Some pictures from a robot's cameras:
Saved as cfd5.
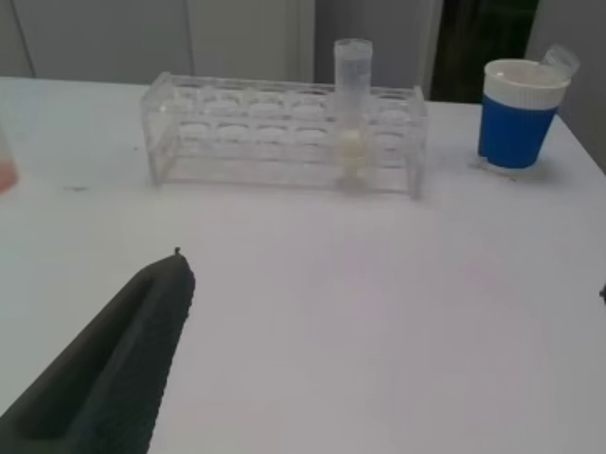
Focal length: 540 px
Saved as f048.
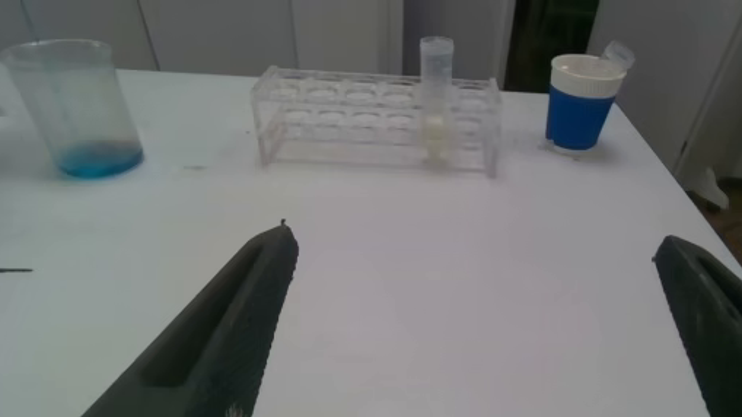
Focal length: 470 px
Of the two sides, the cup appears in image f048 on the left.
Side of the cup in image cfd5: right.
